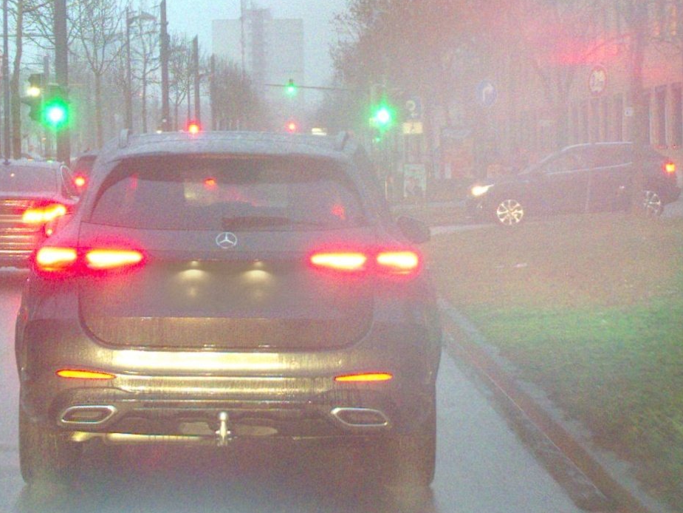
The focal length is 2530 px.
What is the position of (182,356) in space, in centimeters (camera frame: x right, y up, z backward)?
(-65, -40, -1031)

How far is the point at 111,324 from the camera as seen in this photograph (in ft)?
33.8

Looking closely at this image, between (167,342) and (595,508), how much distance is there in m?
1.87

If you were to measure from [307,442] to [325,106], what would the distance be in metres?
1.36

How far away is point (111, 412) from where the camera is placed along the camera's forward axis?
10272 millimetres

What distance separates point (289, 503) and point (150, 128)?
5.30ft

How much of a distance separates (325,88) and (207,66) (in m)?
0.50

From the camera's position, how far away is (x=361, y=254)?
34.0ft

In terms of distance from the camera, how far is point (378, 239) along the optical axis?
10337 mm

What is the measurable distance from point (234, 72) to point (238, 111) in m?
0.17

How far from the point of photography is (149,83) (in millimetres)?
10258

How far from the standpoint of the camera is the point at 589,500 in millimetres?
10885

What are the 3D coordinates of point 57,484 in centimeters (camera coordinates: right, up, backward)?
(-115, -92, -1025)

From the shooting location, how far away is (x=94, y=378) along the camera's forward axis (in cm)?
1027

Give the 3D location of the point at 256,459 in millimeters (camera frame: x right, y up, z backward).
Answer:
(-345, -818, -10289)

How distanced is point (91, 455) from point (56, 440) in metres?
0.22

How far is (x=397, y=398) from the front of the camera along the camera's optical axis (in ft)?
34.0

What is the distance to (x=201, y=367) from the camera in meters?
10.3
